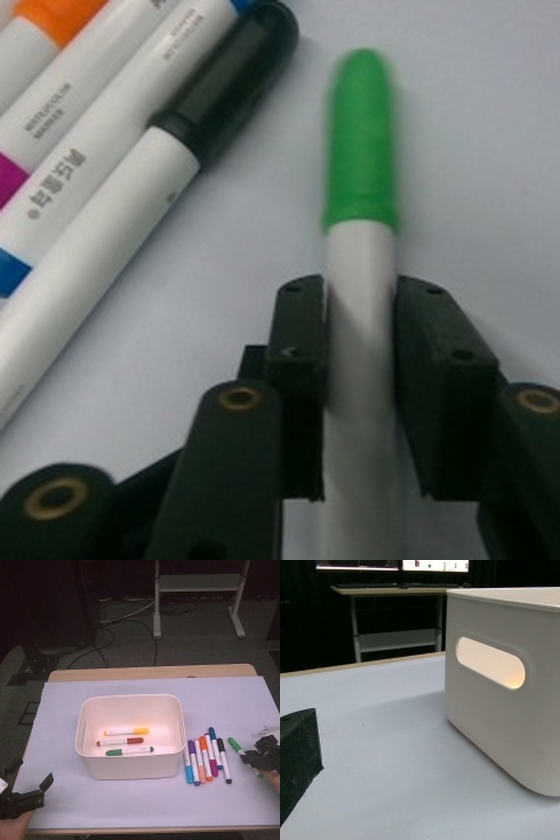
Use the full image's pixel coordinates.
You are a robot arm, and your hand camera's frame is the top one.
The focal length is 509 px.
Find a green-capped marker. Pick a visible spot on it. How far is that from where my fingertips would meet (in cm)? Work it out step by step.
Where the fingertips would meet: at (347, 309), depth ≈ 11.2 cm
Green-capped marker: at (362, 150), depth ≈ 9.8 cm
Forward = object depth - fingertip depth = 9.8 - 11.2 = -1.4 cm
Right of the fingertips ≈ 0.2 cm
Down from the fingertips ≈ -3.1 cm
Distance = sqrt(forward^2 + right^2 + down^2) = sqrt((-1.4)^2 + 0.2^2 + (-3.1)^2) = 3.4 cm
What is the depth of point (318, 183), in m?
0.127
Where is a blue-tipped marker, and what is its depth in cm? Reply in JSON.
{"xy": [94, 140], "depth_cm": 11.6}
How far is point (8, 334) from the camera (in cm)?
10.3
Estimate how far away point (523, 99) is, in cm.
13.2
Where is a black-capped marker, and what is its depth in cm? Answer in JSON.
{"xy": [106, 220], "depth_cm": 11.0}
